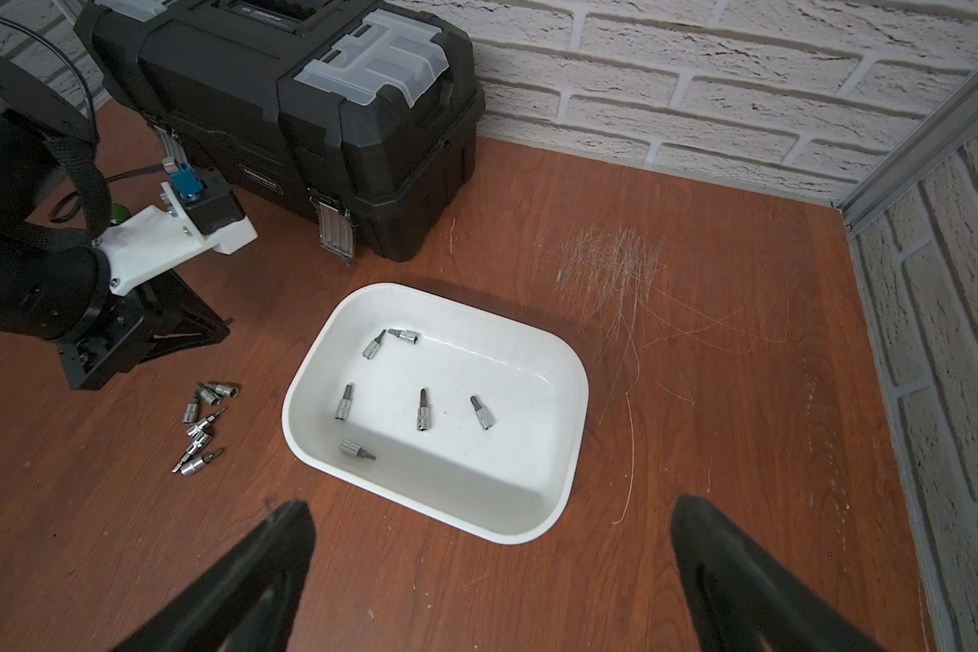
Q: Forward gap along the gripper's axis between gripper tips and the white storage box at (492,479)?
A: 186 mm
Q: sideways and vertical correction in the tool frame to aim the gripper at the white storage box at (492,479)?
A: left by 4 mm / down by 204 mm
